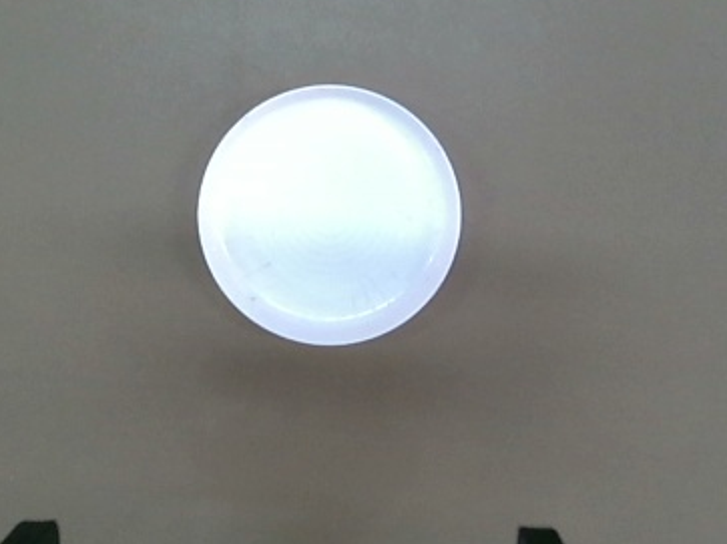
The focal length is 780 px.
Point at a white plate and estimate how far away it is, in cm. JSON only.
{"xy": [330, 203], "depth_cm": 56.0}
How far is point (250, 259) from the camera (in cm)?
56.6
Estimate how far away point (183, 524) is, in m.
0.61
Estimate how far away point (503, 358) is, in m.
0.59
